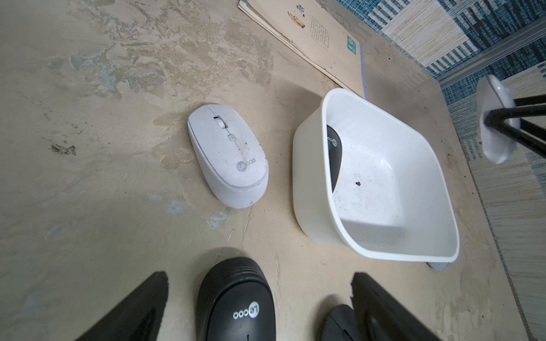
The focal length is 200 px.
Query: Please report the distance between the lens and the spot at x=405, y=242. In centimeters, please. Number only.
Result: 31.7
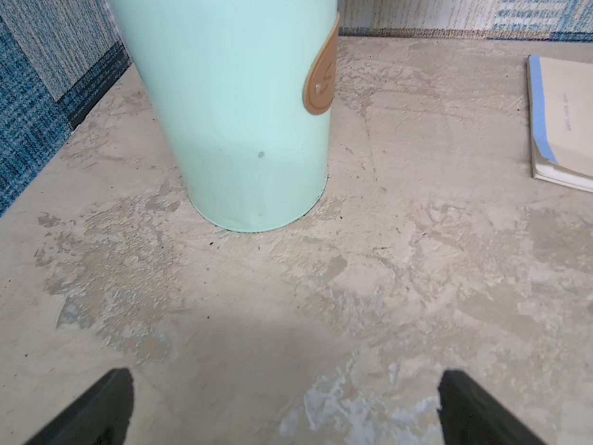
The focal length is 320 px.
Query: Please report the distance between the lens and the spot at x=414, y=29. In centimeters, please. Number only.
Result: 36.0
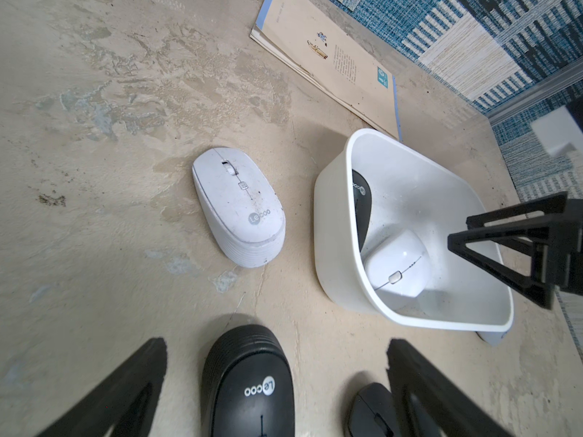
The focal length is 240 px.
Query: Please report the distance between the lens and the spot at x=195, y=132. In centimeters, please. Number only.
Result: 21.0
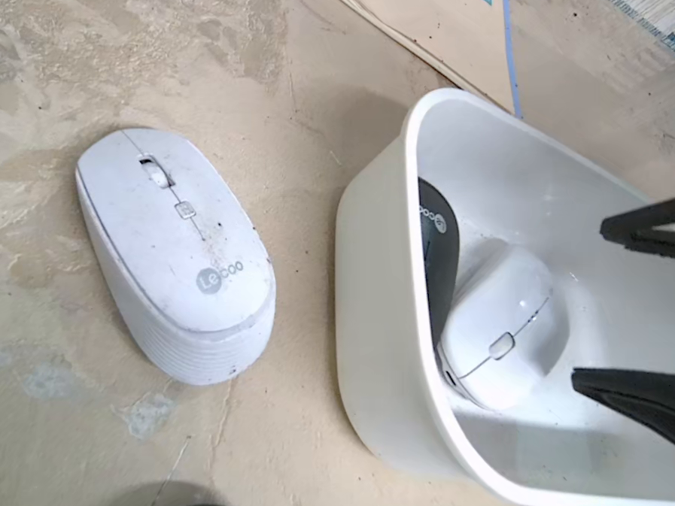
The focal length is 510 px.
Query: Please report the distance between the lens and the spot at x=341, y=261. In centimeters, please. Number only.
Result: 23.5
